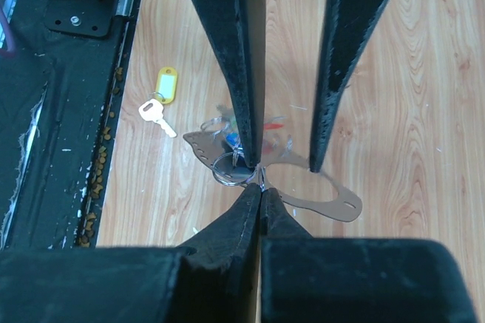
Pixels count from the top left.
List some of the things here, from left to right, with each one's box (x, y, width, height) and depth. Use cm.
silver key: [138, 99, 39, 38], 37.0 cm
yellow key tag: [155, 67, 22, 37], 38.2 cm

